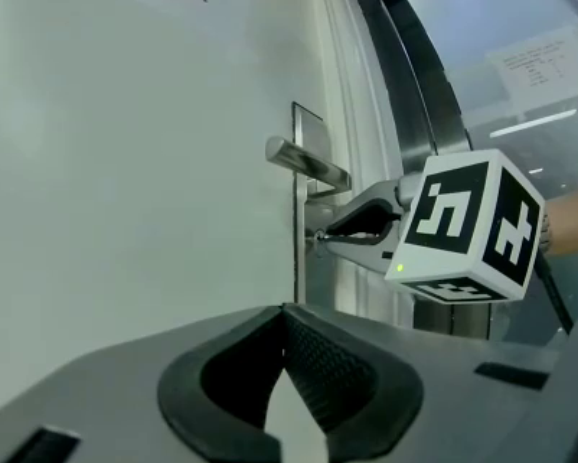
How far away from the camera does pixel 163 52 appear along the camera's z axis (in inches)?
6.01

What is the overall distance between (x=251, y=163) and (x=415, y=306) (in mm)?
517

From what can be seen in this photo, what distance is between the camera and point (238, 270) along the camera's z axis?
209 millimetres

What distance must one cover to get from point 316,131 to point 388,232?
19.7 cm

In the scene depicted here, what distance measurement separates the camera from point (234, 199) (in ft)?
0.688

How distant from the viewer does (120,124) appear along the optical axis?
0.440 feet

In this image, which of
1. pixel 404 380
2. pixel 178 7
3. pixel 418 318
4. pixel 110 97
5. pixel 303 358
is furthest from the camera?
pixel 418 318

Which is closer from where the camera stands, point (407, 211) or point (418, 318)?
point (407, 211)

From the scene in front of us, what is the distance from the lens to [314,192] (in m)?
0.273

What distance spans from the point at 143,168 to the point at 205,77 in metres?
0.123

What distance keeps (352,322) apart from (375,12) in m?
1.068

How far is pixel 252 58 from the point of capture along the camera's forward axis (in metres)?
0.232

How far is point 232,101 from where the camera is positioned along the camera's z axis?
0.211 metres

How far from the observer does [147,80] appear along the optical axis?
0.479 ft

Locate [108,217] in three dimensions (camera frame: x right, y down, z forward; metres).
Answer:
(-0.133, -0.007, 0.132)

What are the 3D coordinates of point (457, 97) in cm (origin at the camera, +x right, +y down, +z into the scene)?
(54.2, -40.1, 51.1)

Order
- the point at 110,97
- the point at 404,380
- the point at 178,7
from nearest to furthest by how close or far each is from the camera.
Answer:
the point at 404,380 → the point at 110,97 → the point at 178,7

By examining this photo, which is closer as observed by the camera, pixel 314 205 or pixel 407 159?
pixel 314 205

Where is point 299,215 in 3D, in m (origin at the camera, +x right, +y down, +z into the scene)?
(0.013, -0.019, 0.267)

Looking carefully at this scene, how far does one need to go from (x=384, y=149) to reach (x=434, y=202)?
0.301 meters

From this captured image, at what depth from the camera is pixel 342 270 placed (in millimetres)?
310

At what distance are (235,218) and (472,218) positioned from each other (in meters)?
0.186

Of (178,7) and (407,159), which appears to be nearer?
(178,7)
